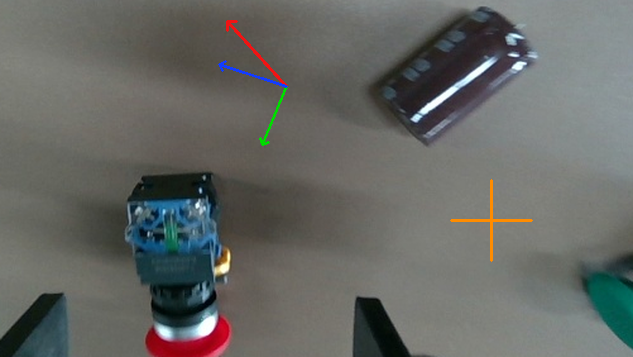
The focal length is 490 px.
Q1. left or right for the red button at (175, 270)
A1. left

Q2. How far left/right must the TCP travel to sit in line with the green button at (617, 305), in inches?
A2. right by 7.1 in

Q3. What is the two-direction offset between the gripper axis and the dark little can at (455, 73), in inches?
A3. right by 3.5 in / up by 3.1 in

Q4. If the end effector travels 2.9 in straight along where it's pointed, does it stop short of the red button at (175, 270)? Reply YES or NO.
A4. NO

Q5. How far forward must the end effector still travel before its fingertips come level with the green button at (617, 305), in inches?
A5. 2.0 in

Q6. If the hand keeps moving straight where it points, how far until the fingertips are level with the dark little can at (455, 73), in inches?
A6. 1.1 in

